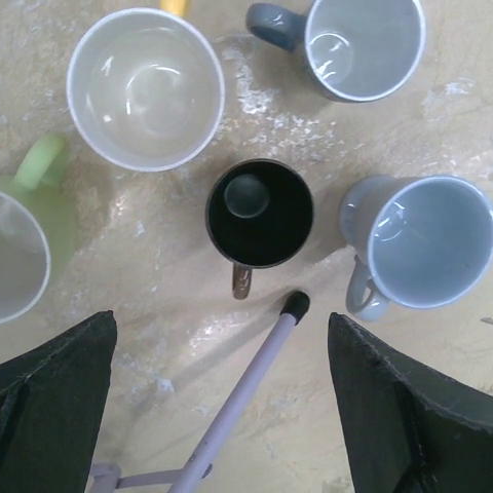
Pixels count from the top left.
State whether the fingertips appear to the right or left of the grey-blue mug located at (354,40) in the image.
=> left
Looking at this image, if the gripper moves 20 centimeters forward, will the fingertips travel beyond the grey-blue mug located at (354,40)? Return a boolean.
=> false
